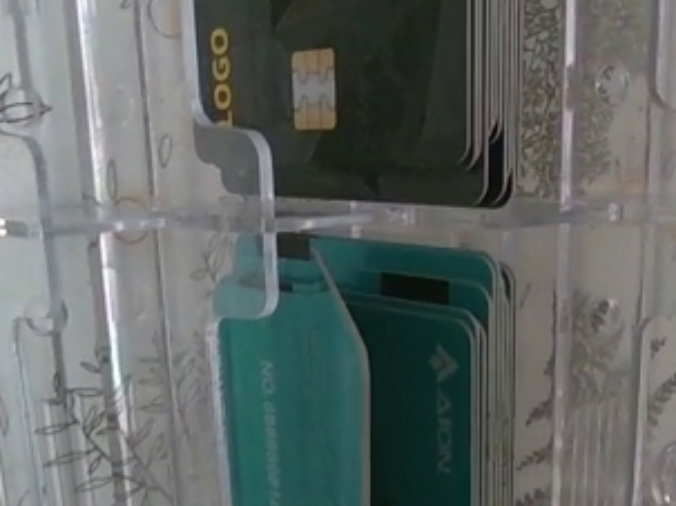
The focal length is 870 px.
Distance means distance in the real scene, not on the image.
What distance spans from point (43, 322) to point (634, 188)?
0.167 m

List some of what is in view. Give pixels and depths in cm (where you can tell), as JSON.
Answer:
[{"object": "black cards", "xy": [346, 21], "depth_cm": 12.1}, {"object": "teal card", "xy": [326, 489], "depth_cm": 12.4}, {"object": "clear plastic box", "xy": [34, 288]}]

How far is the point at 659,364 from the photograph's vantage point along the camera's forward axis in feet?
0.874

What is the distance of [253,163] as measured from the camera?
13.2 centimetres

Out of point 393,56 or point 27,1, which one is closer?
point 393,56

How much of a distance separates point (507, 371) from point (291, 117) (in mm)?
48

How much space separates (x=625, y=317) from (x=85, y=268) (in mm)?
161

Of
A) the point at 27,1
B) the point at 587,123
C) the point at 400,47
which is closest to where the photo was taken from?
the point at 400,47

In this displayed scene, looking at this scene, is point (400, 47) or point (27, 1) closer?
point (400, 47)

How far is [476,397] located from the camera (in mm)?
115

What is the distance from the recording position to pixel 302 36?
5.01 inches

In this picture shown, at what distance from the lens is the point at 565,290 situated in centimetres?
23.8

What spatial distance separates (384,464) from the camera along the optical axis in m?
0.126

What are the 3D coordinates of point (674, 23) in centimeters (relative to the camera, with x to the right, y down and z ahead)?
(9.5, -6.4, 25.1)

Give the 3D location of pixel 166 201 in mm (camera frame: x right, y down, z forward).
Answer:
(-33, -10, 171)

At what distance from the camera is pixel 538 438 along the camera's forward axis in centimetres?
23.9

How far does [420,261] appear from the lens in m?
0.121

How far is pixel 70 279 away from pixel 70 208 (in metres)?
0.013
